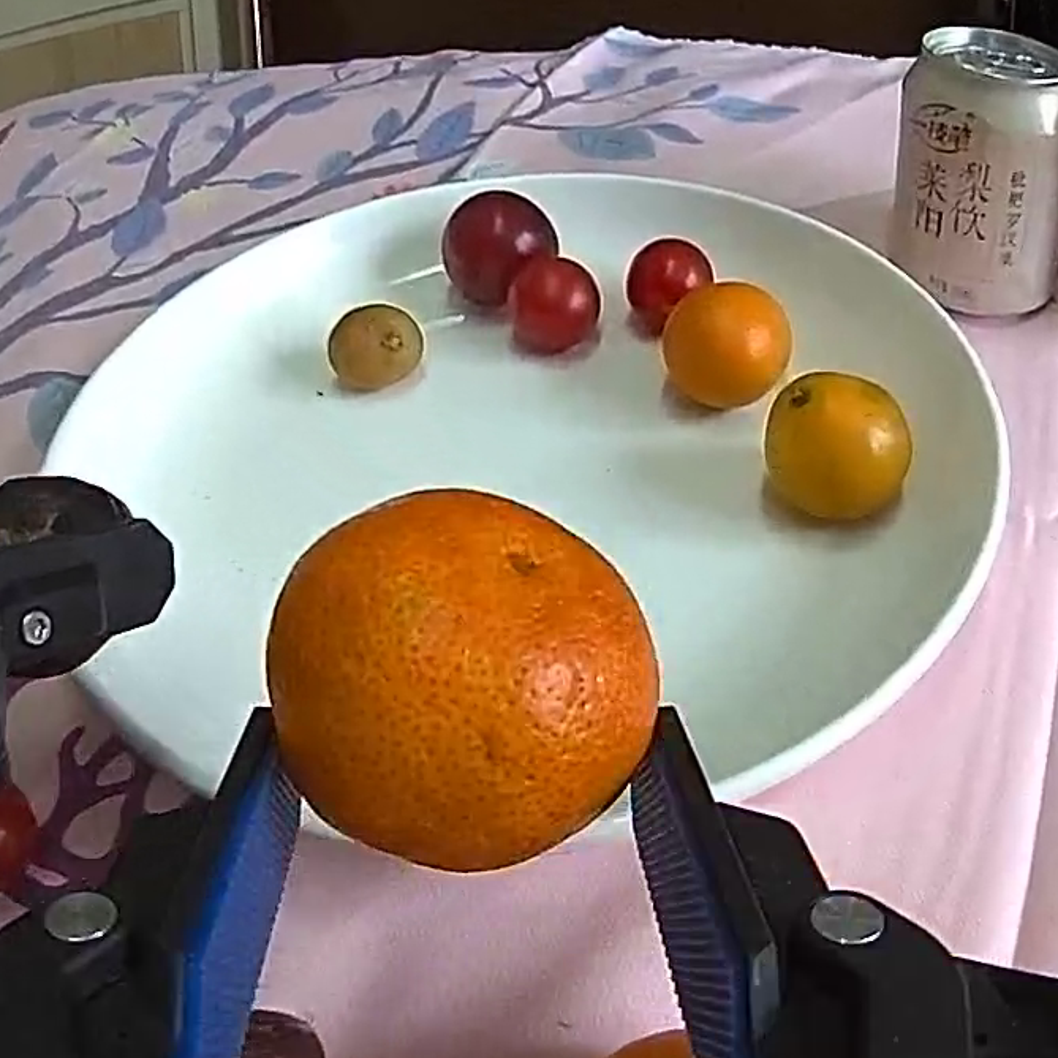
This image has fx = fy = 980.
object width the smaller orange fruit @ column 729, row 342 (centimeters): 4
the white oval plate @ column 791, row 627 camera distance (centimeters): 22
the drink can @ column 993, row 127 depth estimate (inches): 10
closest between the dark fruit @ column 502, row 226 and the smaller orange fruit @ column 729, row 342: smaller orange fruit
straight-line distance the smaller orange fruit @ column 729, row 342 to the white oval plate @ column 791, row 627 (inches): 3
